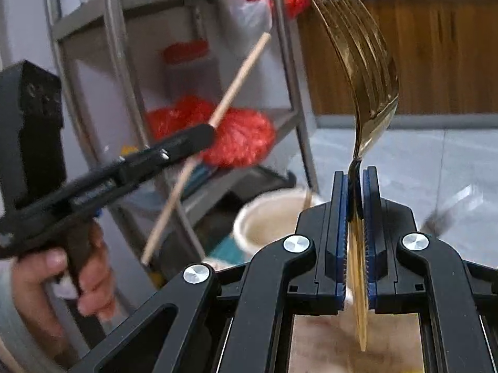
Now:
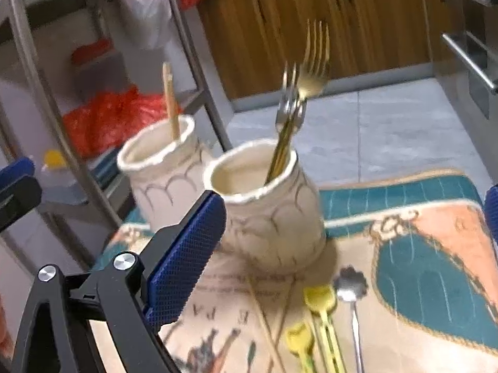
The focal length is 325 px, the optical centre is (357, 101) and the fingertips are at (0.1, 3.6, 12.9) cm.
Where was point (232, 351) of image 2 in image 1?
out of view
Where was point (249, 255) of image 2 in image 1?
[347, 331]
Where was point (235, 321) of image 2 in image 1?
out of view
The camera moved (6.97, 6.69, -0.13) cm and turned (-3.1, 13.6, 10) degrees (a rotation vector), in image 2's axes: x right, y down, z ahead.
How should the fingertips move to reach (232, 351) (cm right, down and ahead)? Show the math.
In image 1: out of view, so can't triangulate
Depth ~ 18.2 cm
Right of the camera ~ -9.7 cm
Down from the camera ~ 19.4 cm
Offset = (right, down, depth) - fingertips = (-9.7, 19.4, 18.2) - (0.1, 3.6, 12.9) = (-9.8, 15.8, 5.3) cm
Between the fingers? no
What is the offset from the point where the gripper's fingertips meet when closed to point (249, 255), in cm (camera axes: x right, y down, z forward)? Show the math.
In image 1: (347, 331)
Lens distortion: too large to triangulate
Depth ~ 23.0 cm
Right of the camera ~ -8.7 cm
Down from the camera ~ 12.4 cm
Offset = (right, down, depth) - fingertips = (-8.7, 12.4, 23.0) - (0.1, 3.6, 12.9) = (-8.8, 8.8, 10.1) cm
Between the fingers? no
